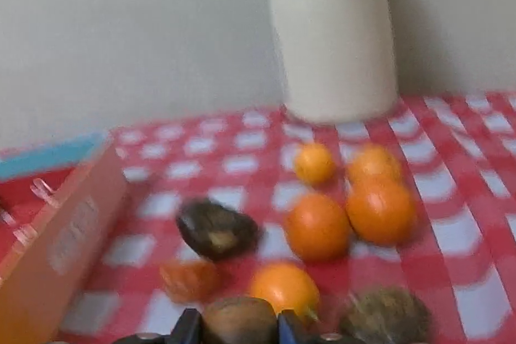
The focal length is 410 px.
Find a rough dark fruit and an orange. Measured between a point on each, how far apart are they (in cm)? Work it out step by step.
Rough dark fruit: at (217, 232), depth ~ 24.1 cm
Orange: at (315, 224), depth ~ 22.0 cm
Offset across the image ~ 5.4 cm
Depth offset = 24.1 - 22.0 = 2.1 cm
Straight-line distance = sqrt(offset across the image**2 + depth offset**2) = sqrt(5.4**2 + 2.1**2) = 5.8 cm
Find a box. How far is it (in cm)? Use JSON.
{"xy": [8, 236], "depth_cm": 33.7}
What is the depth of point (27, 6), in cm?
52.5
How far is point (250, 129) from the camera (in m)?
0.450
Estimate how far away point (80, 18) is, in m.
0.526
